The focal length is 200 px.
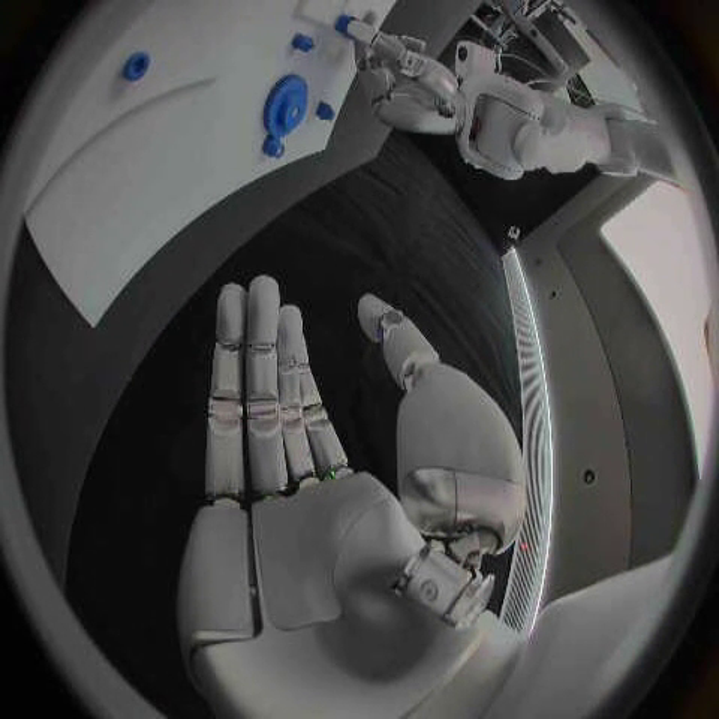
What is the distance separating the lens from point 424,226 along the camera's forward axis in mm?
1283

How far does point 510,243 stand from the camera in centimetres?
231.7

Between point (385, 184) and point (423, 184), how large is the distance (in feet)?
2.240

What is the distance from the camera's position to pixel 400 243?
1.050 m

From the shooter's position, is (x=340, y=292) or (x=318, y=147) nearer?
(x=318, y=147)

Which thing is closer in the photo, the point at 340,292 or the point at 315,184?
the point at 315,184

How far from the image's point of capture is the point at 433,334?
973mm

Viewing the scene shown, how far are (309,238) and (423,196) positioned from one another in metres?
1.284

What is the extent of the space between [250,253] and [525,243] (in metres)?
3.455

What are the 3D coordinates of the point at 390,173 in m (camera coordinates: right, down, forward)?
(0.281, -1.142, 1.286)

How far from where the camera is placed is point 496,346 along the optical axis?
54.84 inches

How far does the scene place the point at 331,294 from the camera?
0.714 metres

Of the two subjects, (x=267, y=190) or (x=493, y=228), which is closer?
(x=267, y=190)

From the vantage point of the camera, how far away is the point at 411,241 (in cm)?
111.7

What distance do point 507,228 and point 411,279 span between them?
2.624m

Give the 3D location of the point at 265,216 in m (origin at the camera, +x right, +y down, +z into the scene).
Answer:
(-0.149, -0.193, 0.291)

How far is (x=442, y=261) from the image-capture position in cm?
126.8

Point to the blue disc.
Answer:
(285, 105)
